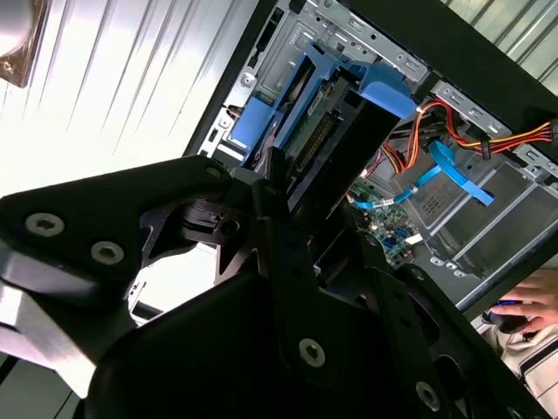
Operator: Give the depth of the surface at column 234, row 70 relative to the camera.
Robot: 10.0 inches
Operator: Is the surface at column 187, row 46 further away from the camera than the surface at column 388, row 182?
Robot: no
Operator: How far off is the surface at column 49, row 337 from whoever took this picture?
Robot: 2.6 inches
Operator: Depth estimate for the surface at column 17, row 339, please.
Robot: 3.0 inches
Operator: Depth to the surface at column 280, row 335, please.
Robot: 2.6 inches
